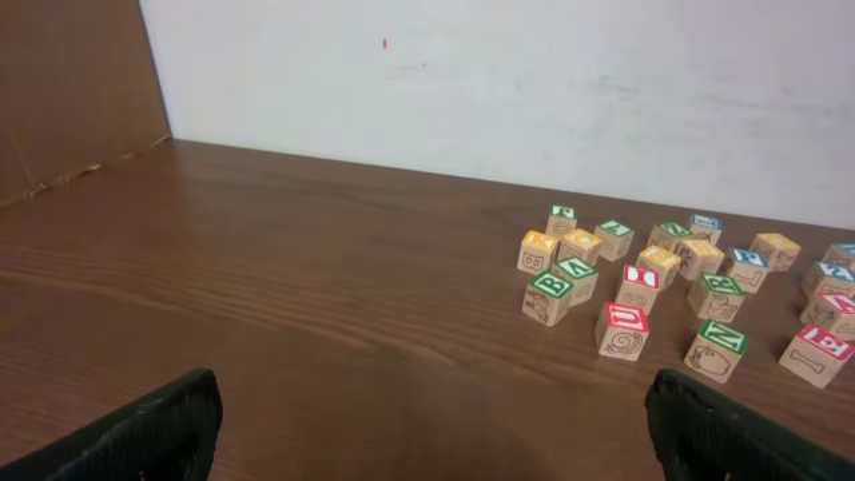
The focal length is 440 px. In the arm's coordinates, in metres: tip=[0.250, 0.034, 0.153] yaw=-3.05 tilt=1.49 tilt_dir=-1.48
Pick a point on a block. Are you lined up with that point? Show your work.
Block: at (818, 353)
Going straight down, the gripper lands: below the image
Error right in the image: about 0.297 m
Error up in the image: about 0.166 m
Image right, in the arm's axes = (cos(yaw), sin(yaw)) = (cos(-3.05), sin(-3.05)) = (-0.996, -0.091)
Image up, in the arm's axes = (-sin(yaw), cos(yaw)) = (0.091, -0.996)
Move = error right * image right + error up * image up = 0.297 * (-0.996, -0.091) + 0.166 * (0.091, -0.996) = (-0.281, -0.192) m
Target = tip + move = (0.250, 0.034) + (-0.281, -0.192) = (-0.031, -0.158) m
Length of the move = sqrt((-0.281)^2 + (-0.192)^2) = 0.340 m
Lined up (within 0.02 m)? 0.340 >= 0.02, so no
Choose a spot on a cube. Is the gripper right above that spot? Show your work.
Cube: at (621, 332)
Going straight down, the gripper lands: below the image
Error right in the image: about 0.154 m
Error up in the image: about 0.179 m
Image right, in the arm's axes = (cos(yaw), sin(yaw)) = (cos(-3.05), sin(-3.05)) = (-0.996, -0.091)
Image up, in the arm's axes = (-sin(yaw), cos(yaw)) = (0.091, -0.996)
Move = error right * image right + error up * image up = 0.154 * (-0.996, -0.091) + 0.179 * (0.091, -0.996) = (-0.137, -0.192) m
Target = tip + move = (0.250, 0.034) + (-0.137, -0.192) = (0.113, -0.158) m
Length of the move = sqrt((-0.137)^2 + (-0.192)^2) = 0.236 m
Lined up (within 0.02 m)? 0.236 >= 0.02, so no
